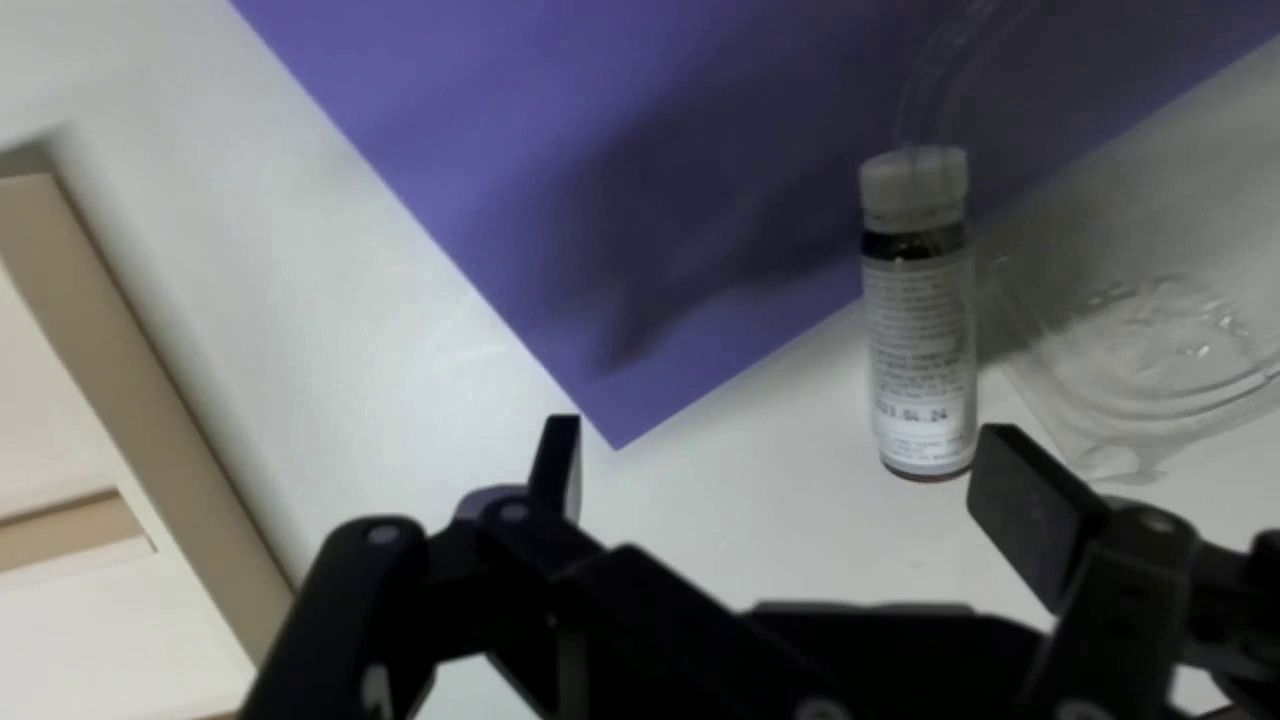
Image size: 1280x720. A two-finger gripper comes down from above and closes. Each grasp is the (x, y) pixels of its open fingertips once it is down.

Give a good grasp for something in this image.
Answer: [[811, 326], [1003, 299]]

